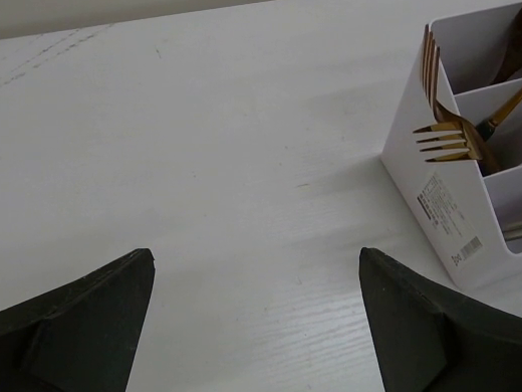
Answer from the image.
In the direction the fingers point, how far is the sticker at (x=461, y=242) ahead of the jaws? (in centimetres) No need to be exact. Looks like 8 centimetres.
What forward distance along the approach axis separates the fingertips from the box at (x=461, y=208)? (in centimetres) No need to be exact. 9 centimetres forward.
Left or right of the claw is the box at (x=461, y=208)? Right, no doubt.
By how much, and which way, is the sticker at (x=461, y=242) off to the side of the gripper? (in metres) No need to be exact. Estimate: 0.14 metres to the right.
